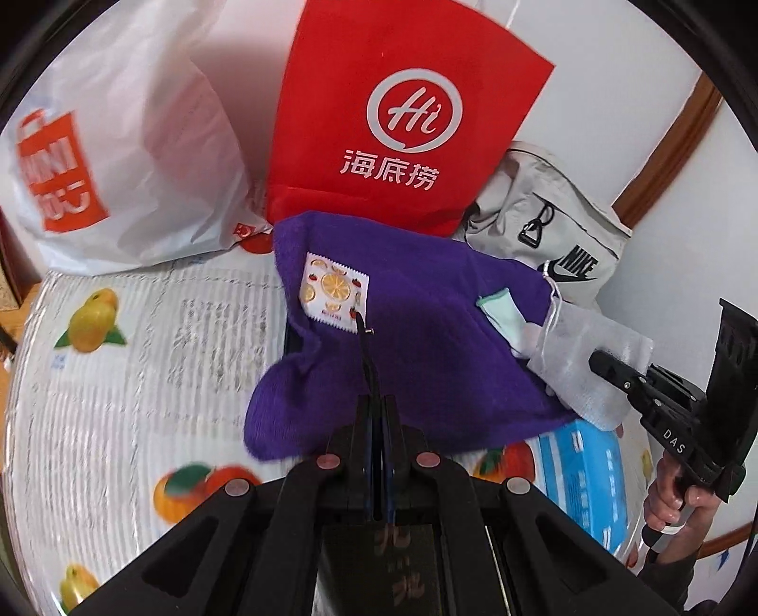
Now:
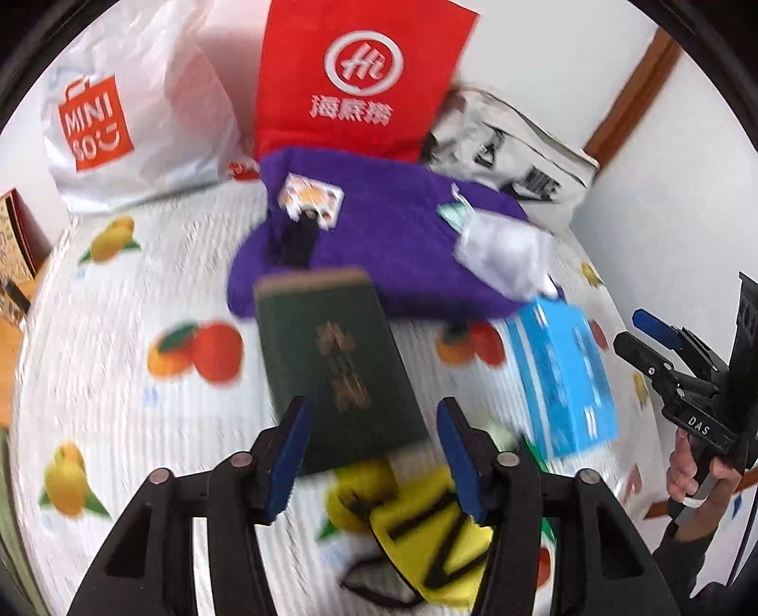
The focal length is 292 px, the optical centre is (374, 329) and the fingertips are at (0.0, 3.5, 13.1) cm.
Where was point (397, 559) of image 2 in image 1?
out of view
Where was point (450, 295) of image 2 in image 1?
[496, 423]
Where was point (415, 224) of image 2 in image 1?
[454, 324]
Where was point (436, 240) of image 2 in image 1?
[477, 345]
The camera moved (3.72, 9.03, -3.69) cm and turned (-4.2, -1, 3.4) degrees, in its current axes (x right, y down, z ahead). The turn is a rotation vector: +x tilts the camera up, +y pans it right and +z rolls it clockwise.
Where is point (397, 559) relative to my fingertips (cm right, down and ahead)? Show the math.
In image 1: out of view, so can't triangulate
Depth by eye ≈ 14.2 cm
Right of the camera ≈ 1.5 cm
Down from the camera ≈ 14.6 cm
From the fingertips = (right, down, depth) − fingertips = (1.5, 14.6, 14.2) − (0.0, 3.5, 13.1) = (1.5, 11.1, 1.1) cm
Between the fingers? no
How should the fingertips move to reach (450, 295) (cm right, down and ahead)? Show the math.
In image 1: (496, 423)
Lens distortion: too large to triangulate
Depth by eye ≈ 24.3 cm
Right of the camera ≈ 6.6 cm
Down from the camera ≈ -2.9 cm
From the fingertips = (right, down, depth) − fingertips = (6.6, -2.9, 24.3) − (0.0, 3.5, 13.1) = (6.6, -6.4, 11.2) cm
Between the fingers? no
